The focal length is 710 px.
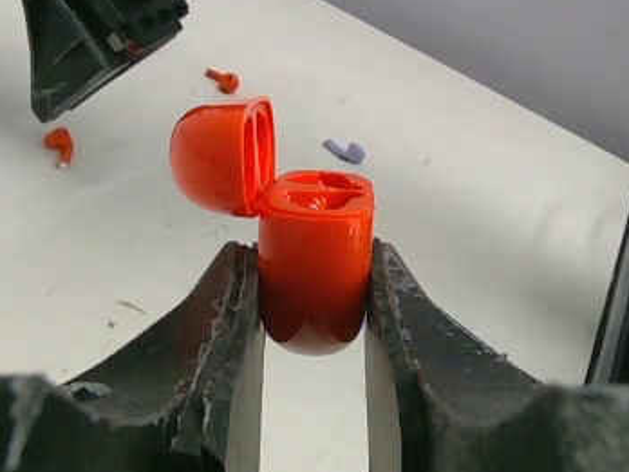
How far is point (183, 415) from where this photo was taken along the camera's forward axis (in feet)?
0.211

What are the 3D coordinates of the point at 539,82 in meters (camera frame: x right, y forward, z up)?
(0.242, 0.749, 0.166)

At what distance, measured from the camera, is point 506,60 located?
2.474 feet

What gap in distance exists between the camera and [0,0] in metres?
0.563

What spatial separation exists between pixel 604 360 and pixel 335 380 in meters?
0.194

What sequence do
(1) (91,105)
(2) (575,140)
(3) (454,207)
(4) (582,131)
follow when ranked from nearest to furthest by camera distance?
1. (1) (91,105)
2. (3) (454,207)
3. (2) (575,140)
4. (4) (582,131)

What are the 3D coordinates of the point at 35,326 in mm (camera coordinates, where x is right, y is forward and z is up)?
(-136, 350, -44)

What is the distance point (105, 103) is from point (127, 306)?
0.189 m

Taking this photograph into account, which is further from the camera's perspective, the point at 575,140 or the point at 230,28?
the point at 575,140

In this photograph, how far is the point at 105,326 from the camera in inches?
14.30

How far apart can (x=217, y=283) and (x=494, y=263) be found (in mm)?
418

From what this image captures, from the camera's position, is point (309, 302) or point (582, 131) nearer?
point (309, 302)

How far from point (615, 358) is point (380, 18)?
48.0 cm

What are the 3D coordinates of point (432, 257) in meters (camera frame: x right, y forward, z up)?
(0.081, 0.490, -0.014)

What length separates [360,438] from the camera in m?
0.362

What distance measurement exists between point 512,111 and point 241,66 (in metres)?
0.284

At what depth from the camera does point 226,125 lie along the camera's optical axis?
12.1 cm

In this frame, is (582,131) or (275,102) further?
(582,131)

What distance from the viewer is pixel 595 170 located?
0.670 meters

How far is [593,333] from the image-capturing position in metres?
0.485

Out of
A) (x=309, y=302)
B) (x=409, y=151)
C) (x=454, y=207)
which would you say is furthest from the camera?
(x=409, y=151)

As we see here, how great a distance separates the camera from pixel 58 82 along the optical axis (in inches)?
15.92

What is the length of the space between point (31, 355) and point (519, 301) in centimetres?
30.9
